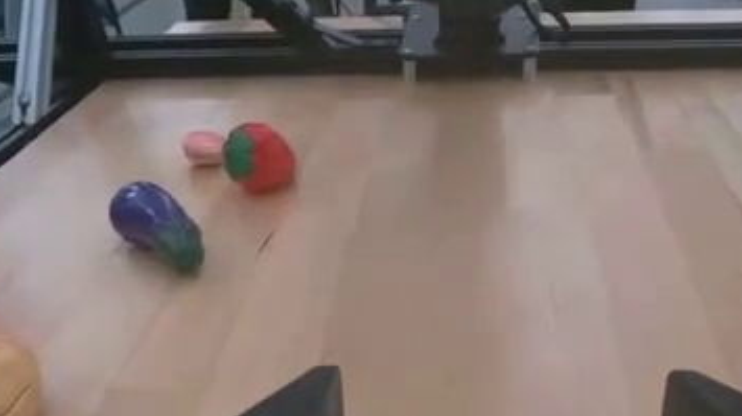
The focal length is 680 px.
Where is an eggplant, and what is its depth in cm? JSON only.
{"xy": [153, 222], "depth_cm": 38.1}
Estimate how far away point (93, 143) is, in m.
0.53
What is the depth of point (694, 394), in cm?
9.6
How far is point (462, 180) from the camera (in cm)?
46.5
